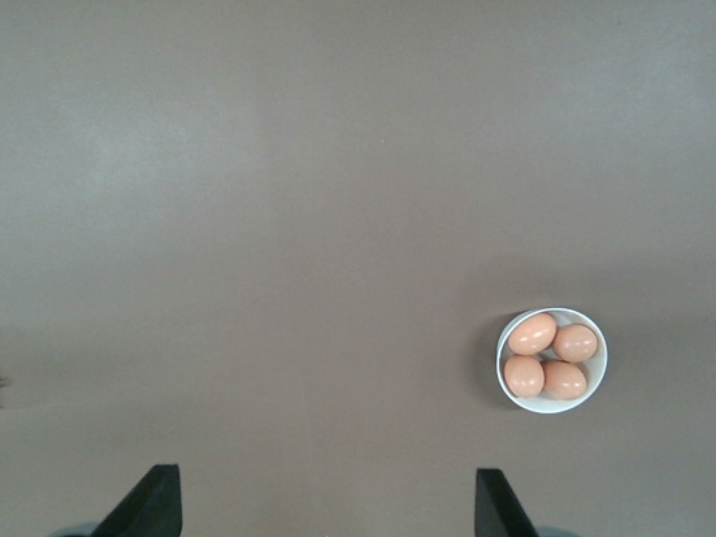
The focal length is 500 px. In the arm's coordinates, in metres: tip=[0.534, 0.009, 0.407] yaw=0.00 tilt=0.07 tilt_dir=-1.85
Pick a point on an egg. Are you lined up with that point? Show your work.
Egg: pixel (534, 333)
Where the gripper would land: (359, 284)
Error right in the picture ≈ 0.185 m
Error up in the picture ≈ -0.048 m
Picture right, in the arm's axes = (cos(yaw), sin(yaw)) = (cos(0.00), sin(0.00)) = (1.000, 0.000)
Picture up, in the arm's axes = (-sin(yaw), cos(yaw)) = (0.000, 1.000)
Move = error right × picture right + error up × picture up = 0.185 × (1.000, 0.000) + (-0.048) × (0.000, 1.000) = (0.185, -0.048) m
Goal = tip + move = (0.534, 0.009) + (0.185, -0.048) = (0.719, -0.039) m
Distance to move = √(0.185² + (-0.048)²) = 0.191 m
Lined up (within 0.02 m)? 0.191 ≥ 0.02, so no
